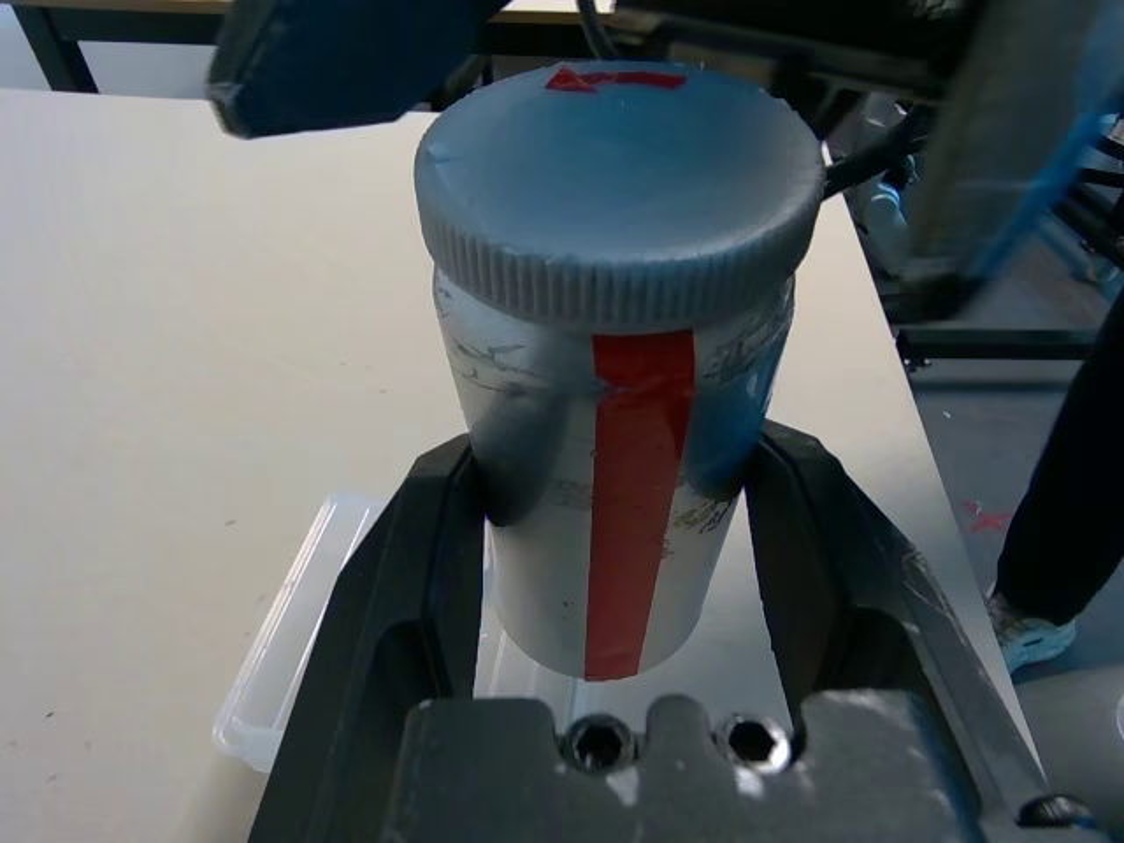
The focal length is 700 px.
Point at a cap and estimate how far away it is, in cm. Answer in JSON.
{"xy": [606, 197], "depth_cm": 7.4}
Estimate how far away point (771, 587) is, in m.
0.10
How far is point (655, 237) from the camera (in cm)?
6.9
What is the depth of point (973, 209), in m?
0.08
